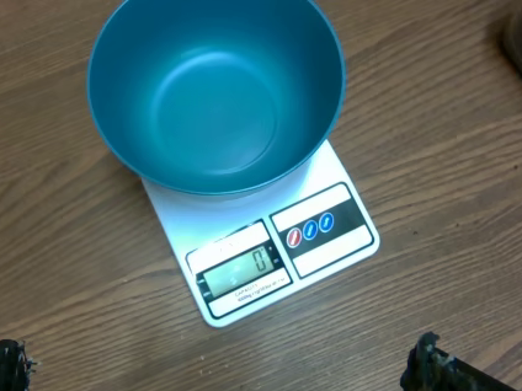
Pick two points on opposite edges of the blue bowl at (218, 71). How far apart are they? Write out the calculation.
Physical size ≈ 16.2 cm
Opposite edges: (89, 97), (342, 97)
Apparent size = 342 - 89 = 253 px
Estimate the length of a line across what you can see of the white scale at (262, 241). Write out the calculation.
Physical size ≈ 15.1 cm
Opposite edges: (177, 257), (350, 180)
Apparent size = √((350 - 177)² + (257 - 180)²) = 189 px
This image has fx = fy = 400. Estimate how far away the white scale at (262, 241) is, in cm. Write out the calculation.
Depth = focal length · physical size / apparent size = 400 · 15.1 / 189 = 32.0 cm
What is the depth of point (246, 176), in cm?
30.8
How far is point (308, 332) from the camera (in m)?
0.315
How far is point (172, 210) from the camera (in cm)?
31.8
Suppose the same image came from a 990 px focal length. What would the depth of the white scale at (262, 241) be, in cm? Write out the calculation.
Depth = focal length · physical size / apparent size = 990 · 15.1 / 189 = 79.1 cm
